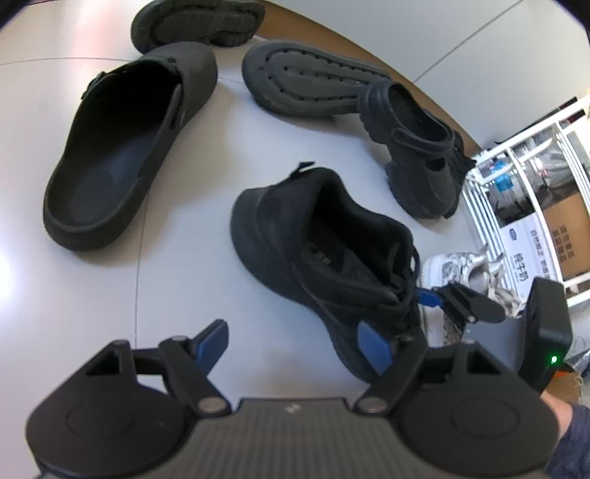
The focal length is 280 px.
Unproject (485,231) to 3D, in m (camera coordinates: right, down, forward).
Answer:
(0.514, -0.078, 0.598)

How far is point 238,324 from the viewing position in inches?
9.48

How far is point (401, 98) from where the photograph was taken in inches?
14.37

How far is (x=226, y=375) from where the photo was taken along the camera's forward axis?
218 millimetres

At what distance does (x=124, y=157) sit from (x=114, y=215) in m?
0.074

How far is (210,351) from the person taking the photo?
0.113 meters

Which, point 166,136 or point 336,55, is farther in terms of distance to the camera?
point 336,55

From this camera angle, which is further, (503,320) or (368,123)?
(368,123)

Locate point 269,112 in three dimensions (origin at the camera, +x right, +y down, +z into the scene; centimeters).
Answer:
(-3.6, -21.9, 36.3)

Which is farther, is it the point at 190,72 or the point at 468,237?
the point at 468,237

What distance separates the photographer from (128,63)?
0.158m

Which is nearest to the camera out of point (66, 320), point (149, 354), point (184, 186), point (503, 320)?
point (149, 354)

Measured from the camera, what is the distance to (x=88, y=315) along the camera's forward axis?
0.569 ft

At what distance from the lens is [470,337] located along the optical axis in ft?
0.632

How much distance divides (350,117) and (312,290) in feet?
1.383

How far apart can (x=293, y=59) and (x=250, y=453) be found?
414mm

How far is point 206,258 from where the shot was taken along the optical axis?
9.70 inches

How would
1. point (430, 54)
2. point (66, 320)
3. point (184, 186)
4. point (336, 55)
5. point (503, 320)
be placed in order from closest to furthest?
1. point (66, 320)
2. point (503, 320)
3. point (184, 186)
4. point (336, 55)
5. point (430, 54)

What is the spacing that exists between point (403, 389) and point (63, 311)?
0.239 m

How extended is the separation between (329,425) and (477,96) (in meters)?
0.892

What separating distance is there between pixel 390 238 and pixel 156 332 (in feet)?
0.710

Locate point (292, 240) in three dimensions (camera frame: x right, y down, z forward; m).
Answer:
(-0.001, -0.014, 0.196)

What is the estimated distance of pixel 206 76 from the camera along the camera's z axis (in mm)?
251
